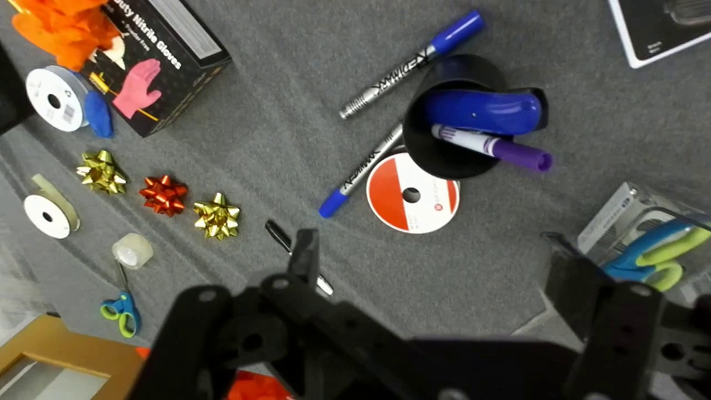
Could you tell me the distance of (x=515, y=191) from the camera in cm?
42.9

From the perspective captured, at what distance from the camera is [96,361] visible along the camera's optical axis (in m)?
1.834

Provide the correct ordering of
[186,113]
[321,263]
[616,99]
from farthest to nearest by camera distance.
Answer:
1. [321,263]
2. [186,113]
3. [616,99]

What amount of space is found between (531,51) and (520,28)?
0.022m

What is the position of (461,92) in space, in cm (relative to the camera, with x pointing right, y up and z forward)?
(8.0, 8.3, 30.8)

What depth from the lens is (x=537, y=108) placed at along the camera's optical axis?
252 millimetres

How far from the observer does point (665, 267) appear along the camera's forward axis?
358 mm

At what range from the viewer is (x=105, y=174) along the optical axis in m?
0.563

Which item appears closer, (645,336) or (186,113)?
(645,336)

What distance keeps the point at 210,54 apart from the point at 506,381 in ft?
1.390

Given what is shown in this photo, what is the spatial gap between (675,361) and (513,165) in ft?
1.049

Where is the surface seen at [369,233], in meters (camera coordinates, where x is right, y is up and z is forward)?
(0.018, -0.039, 0.512)

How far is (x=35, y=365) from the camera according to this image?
1832mm

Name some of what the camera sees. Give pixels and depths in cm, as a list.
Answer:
- red-white ribbon spool [411,193]: 44.0 cm
- purple marker [516,153]: 27.4 cm

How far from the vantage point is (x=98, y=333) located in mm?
843

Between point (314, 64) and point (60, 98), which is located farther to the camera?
point (60, 98)

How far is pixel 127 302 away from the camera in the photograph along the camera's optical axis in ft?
2.407

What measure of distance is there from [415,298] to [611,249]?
25.3 cm
